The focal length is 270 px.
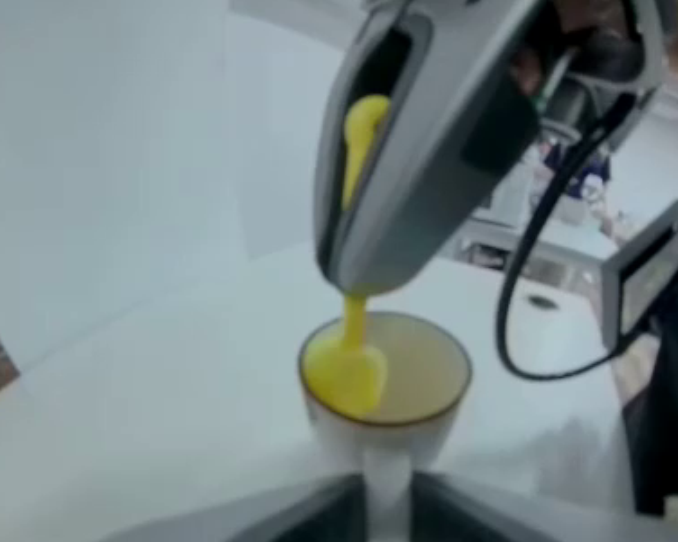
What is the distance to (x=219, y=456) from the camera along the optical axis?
0.156 meters

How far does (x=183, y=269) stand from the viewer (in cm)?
43.7

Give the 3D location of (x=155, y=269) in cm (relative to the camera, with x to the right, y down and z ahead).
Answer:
(-28.4, -1.4, 40.1)

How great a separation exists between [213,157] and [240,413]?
0.413 meters

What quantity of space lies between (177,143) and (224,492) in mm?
457

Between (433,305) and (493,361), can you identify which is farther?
(433,305)

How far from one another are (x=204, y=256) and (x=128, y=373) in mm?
255

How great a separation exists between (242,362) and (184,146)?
1.155 ft

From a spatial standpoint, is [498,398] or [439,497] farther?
[498,398]

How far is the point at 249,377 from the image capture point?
235 mm

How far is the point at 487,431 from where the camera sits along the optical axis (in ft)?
0.530

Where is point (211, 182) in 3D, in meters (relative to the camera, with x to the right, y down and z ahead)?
(-0.212, -0.152, 0.454)

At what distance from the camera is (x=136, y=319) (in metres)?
0.348

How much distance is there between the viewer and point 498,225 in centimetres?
100.4

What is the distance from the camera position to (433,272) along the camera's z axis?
0.468 meters

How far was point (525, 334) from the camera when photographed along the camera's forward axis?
0.285m

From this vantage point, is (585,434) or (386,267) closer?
(386,267)
